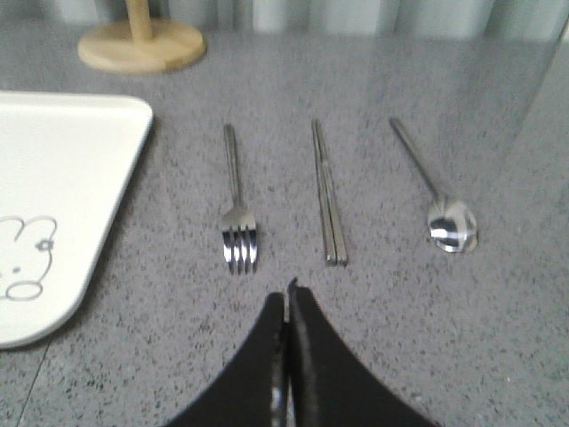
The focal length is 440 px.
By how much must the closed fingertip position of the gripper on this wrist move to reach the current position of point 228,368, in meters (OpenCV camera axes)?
(-0.012, -0.003, -0.039)

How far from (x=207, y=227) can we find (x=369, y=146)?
0.17 metres

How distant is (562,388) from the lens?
0.24m

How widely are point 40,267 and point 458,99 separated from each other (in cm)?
42.4

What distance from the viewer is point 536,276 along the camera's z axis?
297 mm

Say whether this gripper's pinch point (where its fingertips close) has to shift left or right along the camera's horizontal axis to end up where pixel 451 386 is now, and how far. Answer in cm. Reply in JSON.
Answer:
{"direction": "right", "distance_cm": 8.8}

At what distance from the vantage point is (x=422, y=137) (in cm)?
41.7

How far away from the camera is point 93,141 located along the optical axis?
0.38 metres

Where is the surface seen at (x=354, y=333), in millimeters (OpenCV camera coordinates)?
(43, 76, 258)

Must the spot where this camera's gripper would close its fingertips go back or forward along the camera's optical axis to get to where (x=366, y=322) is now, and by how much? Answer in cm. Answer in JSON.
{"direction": "forward", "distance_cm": 14.7}

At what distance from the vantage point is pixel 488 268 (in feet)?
0.98

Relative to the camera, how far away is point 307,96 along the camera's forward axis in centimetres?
46.5

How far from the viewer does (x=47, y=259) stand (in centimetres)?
28.4

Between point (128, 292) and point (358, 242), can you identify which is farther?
point (358, 242)

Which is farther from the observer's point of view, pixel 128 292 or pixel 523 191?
pixel 523 191

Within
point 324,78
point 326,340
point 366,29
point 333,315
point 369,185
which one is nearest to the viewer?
point 326,340

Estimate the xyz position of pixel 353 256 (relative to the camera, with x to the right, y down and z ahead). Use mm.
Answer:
(49, 37, 302)

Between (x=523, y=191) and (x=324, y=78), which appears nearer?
(x=523, y=191)

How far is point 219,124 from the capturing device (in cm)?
41.6

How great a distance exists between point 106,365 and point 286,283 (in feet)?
0.37

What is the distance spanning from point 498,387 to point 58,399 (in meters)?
0.23

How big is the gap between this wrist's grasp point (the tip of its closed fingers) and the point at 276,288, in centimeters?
16.3

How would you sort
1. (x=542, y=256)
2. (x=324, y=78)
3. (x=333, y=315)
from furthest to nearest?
(x=324, y=78) > (x=542, y=256) > (x=333, y=315)

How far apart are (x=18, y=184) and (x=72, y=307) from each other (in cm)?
14.3

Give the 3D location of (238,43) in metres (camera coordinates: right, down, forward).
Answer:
(-0.055, -0.204, 0.561)

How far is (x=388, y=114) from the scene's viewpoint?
0.45 metres

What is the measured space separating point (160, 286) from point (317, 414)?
228 mm
